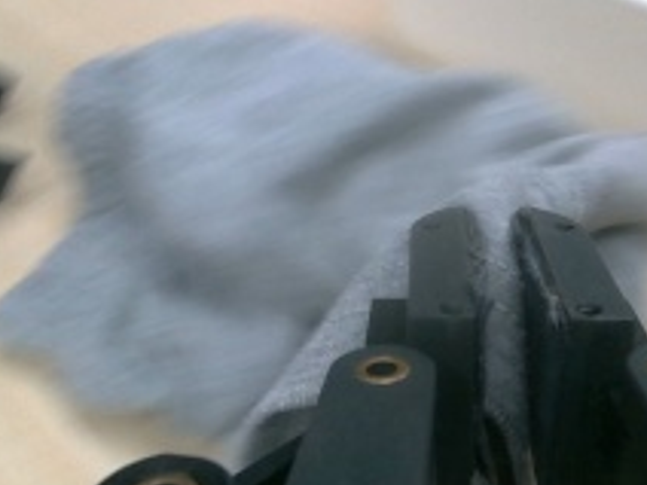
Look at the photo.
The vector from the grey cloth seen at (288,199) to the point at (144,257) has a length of 70 millimetres.
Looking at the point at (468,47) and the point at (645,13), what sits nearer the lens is the point at (645,13).
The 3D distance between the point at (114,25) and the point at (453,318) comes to 381 millimetres.
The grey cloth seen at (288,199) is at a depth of 213 millimetres.
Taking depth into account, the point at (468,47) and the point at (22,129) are 223 millimetres apart.
